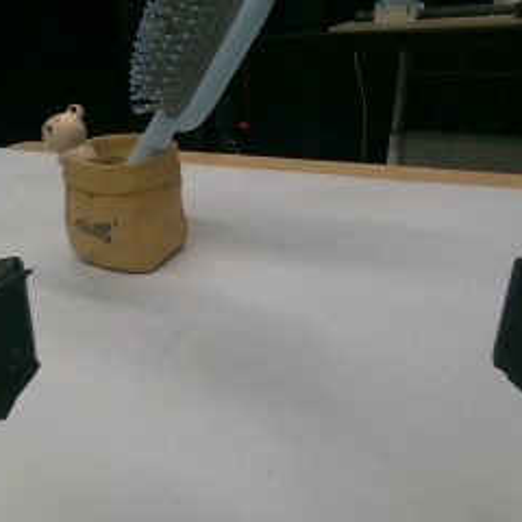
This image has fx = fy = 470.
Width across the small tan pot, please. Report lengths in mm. 77
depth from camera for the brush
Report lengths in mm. 219
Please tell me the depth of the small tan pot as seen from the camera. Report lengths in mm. 300
